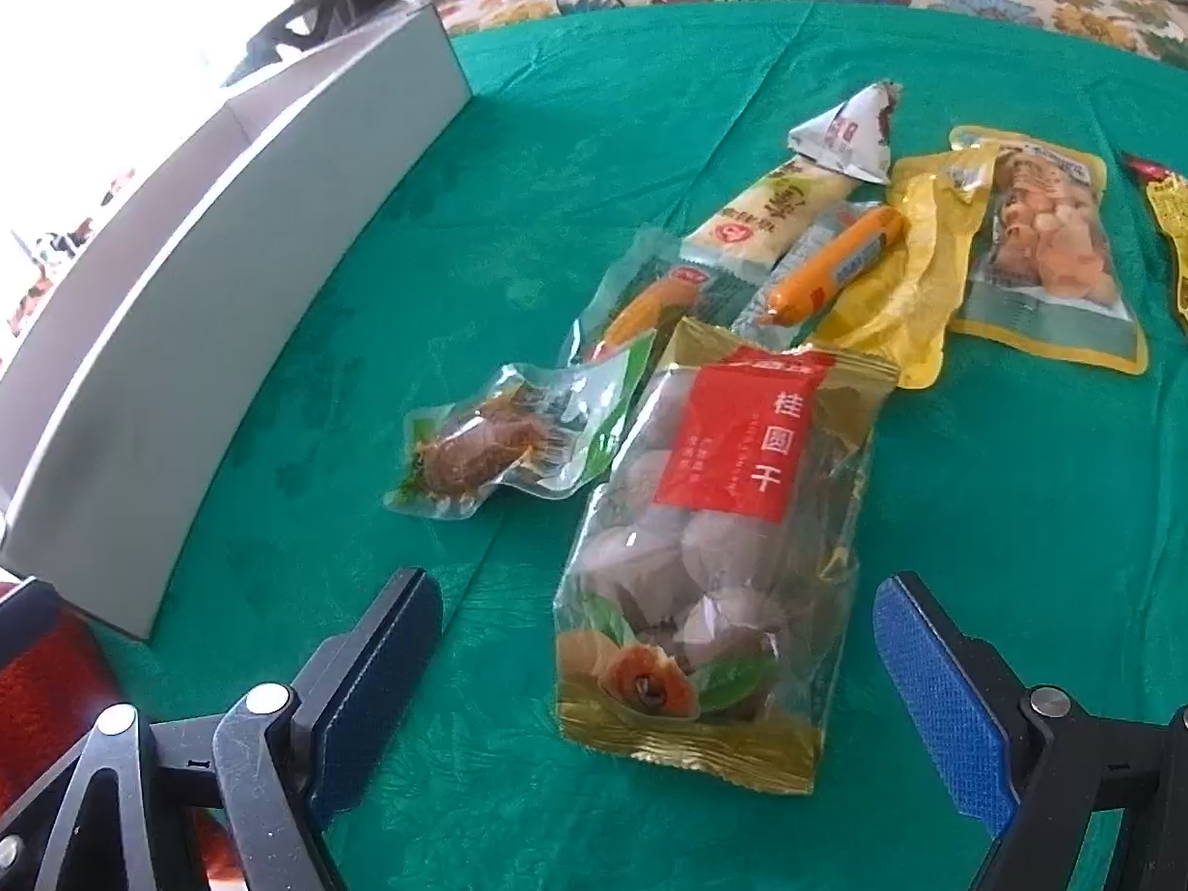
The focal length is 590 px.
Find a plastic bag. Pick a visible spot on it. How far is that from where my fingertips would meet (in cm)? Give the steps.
Where the fingertips would meet: pixel (655, 574), depth ~ 12.9 cm
Plastic bag: pixel (704, 594), depth ~ 12.5 cm
Ahead = object depth - fingertip depth = 12.5 - 12.9 = -0.4 cm
Right of the fingertips ~ 1.1 cm
Down from the fingertips ~ 0.3 cm
Total distance = sqrt(ahead**2 + right**2 + down**2) = sqrt((-0.4)**2 + 1.1**2 + 0.3**2) = 1.2 cm
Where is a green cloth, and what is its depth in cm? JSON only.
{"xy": [608, 864], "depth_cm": 13.4}
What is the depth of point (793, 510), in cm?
13.2
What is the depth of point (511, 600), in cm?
18.9
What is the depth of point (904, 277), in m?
0.21
